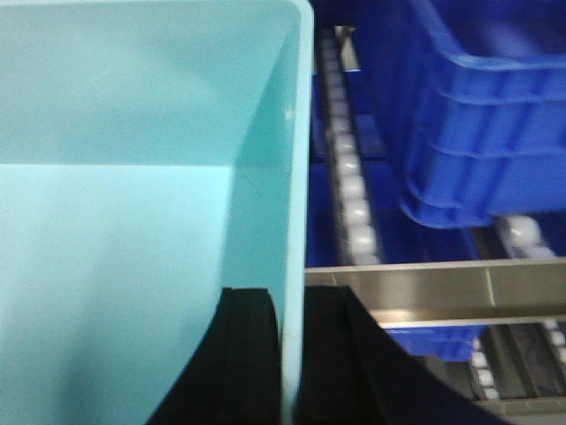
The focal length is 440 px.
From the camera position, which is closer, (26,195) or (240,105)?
(240,105)

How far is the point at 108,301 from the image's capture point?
0.598ft

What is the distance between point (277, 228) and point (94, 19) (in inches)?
4.56

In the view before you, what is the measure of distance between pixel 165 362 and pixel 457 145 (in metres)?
0.294

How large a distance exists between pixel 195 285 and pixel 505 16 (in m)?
0.694

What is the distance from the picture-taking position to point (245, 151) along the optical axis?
0.196 meters

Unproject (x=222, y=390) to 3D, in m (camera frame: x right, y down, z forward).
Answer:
(-0.010, 0.033, 0.076)

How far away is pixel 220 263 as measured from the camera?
0.194m

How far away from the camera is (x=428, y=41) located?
36.7 cm

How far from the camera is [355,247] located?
421 millimetres

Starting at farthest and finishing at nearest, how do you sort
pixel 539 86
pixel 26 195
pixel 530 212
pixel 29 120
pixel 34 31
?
pixel 530 212, pixel 539 86, pixel 26 195, pixel 29 120, pixel 34 31

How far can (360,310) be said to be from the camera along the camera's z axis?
98mm

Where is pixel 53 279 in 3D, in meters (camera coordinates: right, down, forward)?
(-0.100, 0.036, 0.194)

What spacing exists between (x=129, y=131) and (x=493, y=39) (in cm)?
63.3

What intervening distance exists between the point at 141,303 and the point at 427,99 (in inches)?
11.70

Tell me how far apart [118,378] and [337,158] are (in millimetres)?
380

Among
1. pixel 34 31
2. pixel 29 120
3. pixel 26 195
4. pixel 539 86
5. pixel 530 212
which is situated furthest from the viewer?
pixel 530 212

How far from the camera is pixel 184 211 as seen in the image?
0.708ft

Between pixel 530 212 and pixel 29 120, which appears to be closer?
pixel 29 120

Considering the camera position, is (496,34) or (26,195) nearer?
(26,195)

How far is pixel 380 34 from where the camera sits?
531 mm

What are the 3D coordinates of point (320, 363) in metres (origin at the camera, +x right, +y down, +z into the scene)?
(0.007, 0.030, 0.081)

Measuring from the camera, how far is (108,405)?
0.536 ft
